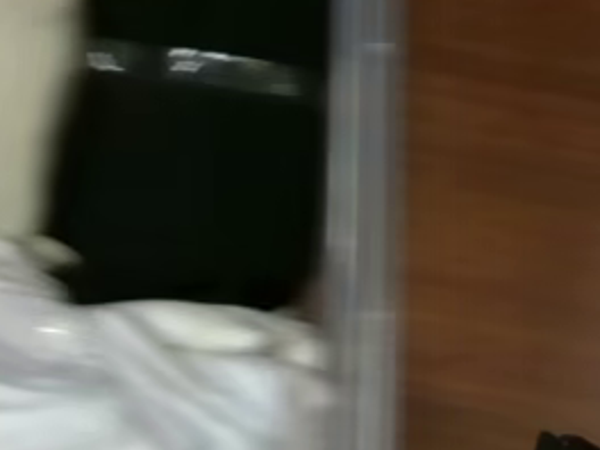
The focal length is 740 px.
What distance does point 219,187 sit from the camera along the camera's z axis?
27.9 centimetres

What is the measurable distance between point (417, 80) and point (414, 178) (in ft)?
0.157

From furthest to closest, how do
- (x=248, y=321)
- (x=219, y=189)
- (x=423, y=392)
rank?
(x=423, y=392) > (x=219, y=189) > (x=248, y=321)

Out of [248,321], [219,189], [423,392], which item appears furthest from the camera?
[423,392]

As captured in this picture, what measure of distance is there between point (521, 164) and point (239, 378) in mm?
178

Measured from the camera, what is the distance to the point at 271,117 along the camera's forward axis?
0.285 meters

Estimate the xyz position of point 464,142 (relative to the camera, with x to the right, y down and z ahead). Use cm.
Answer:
(7.7, -3.9, 35.3)

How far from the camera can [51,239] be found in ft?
0.918

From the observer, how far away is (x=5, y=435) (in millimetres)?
281

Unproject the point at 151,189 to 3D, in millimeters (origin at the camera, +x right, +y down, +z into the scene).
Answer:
(-57, -14, 279)

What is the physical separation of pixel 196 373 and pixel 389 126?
6.33 inches

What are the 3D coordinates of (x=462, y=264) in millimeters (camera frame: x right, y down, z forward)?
(74, 18, 346)

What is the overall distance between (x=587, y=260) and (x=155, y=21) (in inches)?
8.61

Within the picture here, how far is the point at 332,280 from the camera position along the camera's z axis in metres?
0.345

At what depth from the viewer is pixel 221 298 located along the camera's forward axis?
0.272m

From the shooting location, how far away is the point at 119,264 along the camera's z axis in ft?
0.904

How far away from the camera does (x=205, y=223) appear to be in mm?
276

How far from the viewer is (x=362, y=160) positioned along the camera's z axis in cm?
35.3

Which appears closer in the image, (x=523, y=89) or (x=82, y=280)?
(x=82, y=280)

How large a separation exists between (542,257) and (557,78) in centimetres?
8.6

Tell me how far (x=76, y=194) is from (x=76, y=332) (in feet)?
0.177

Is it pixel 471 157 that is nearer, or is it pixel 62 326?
pixel 62 326

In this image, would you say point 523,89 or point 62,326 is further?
point 523,89
